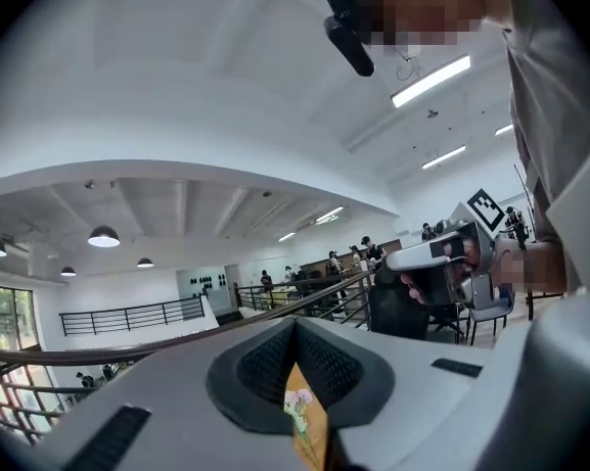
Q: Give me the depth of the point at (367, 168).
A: Roughly 321.4cm
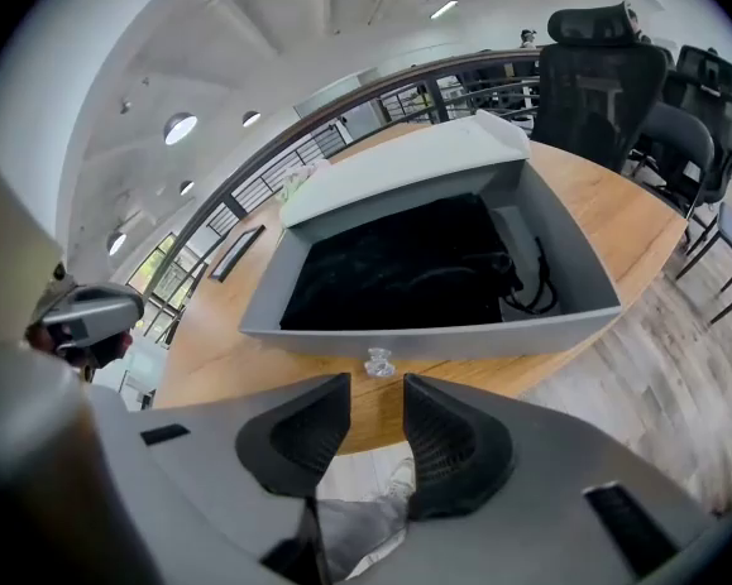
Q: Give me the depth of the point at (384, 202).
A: Roughly 17.4cm
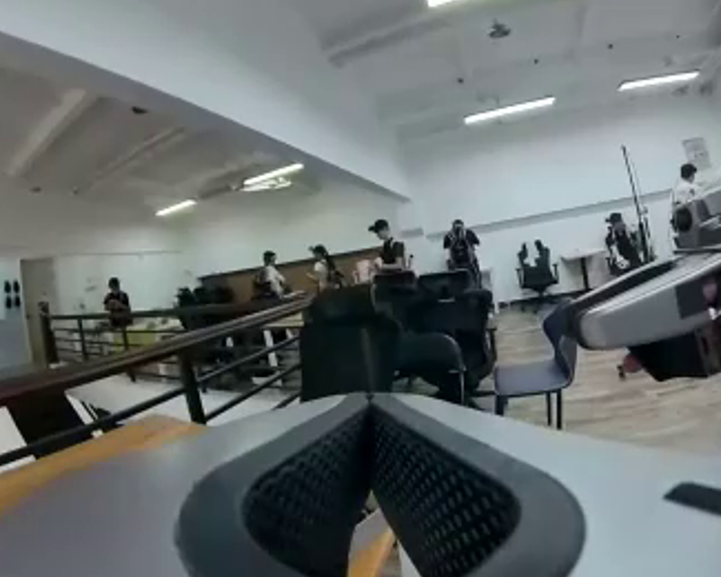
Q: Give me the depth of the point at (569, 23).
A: Roughly 245.8cm
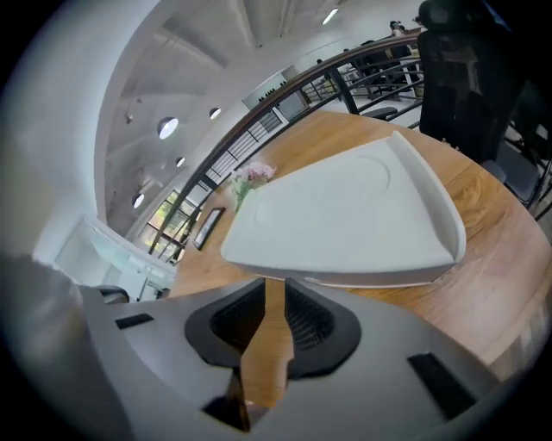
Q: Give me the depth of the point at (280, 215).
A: Roughly 14.7cm
